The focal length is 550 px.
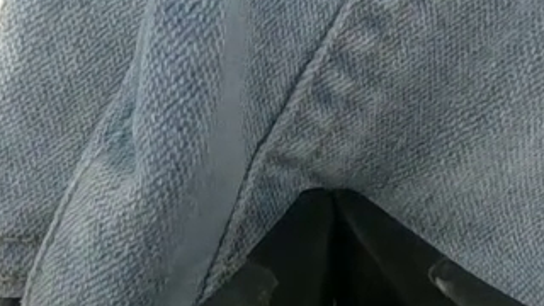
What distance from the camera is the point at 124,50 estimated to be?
98 mm

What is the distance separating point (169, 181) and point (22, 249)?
3.8cm

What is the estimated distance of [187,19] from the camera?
3.30 inches

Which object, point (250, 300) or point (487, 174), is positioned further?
point (487, 174)

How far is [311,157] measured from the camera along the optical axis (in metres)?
0.104

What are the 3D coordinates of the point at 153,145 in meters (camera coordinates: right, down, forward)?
(-0.019, -0.001, 0.088)

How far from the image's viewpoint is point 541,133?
4.00 inches

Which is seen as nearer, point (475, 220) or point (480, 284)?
point (480, 284)

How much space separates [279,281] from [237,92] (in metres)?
0.038

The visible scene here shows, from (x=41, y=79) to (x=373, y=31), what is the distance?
2.34 inches

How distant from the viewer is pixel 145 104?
8.8cm

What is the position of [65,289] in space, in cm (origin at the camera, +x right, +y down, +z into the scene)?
(-3.5, 2.3, 9.6)

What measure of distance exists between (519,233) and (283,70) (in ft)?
0.181

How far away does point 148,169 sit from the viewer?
0.089m

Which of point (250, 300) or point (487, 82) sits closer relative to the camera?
point (250, 300)

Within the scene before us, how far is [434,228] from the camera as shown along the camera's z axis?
10.8 cm

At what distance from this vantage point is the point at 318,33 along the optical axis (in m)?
0.098

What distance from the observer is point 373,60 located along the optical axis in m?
0.097

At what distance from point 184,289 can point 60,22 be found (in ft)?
0.176

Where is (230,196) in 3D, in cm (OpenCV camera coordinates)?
(-0.8, 0.8, 10.4)

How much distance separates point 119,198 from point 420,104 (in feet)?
0.183
